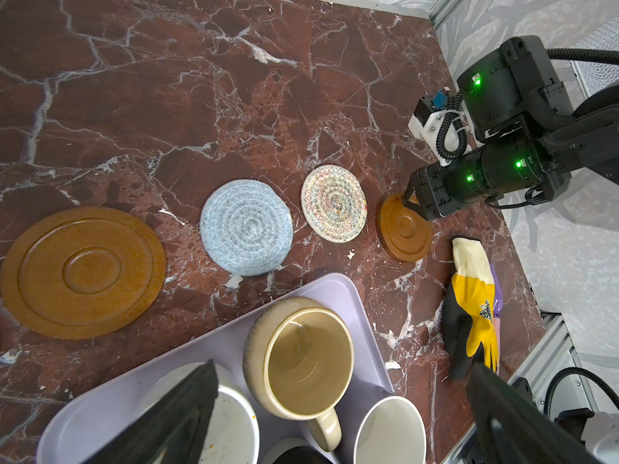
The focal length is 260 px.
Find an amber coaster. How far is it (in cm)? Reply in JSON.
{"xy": [84, 266], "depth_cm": 23.3}
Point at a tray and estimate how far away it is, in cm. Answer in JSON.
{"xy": [99, 413], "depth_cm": 22.2}
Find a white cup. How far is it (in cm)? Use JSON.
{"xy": [233, 435], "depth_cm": 20.3}
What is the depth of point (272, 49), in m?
0.379
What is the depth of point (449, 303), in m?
0.432
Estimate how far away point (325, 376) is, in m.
0.257
